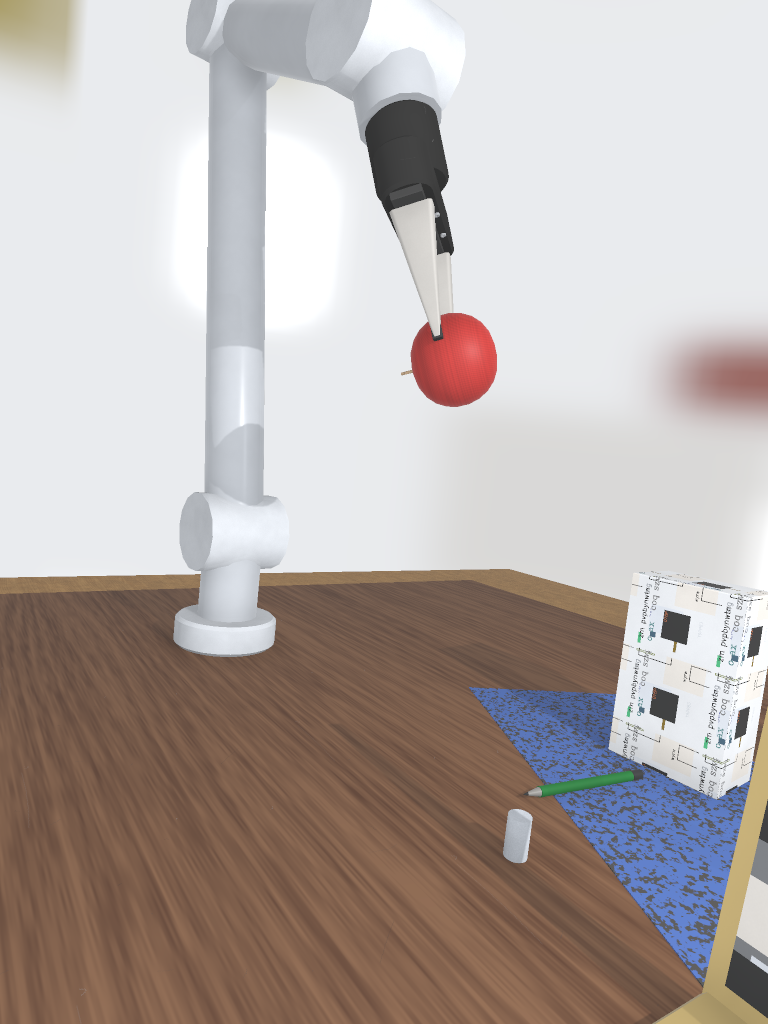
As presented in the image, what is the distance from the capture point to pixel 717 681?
0.521 m

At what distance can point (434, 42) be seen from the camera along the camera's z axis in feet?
1.702

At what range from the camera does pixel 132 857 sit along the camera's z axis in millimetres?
374

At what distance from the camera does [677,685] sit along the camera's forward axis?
546 millimetres

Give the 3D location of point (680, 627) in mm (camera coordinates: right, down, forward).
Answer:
(252, 98, 545)

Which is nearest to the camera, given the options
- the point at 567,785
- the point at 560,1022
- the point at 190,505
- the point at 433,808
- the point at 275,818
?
the point at 560,1022

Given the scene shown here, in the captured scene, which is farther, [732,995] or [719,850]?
[719,850]

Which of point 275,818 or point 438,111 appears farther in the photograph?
point 438,111

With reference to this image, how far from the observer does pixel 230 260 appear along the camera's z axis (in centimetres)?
76.0

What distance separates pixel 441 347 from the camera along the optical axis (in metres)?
0.480

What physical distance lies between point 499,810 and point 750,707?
0.788ft

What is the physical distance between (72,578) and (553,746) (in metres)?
4.331

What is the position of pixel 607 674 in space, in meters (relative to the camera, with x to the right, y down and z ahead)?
(0.289, 0.210, 0.829)

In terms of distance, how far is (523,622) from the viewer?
3.503 ft

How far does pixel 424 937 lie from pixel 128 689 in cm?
39.1

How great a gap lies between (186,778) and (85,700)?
0.172 meters

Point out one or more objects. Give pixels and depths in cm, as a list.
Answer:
- box [692,679]: 53.6 cm

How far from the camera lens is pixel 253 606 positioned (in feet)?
2.556
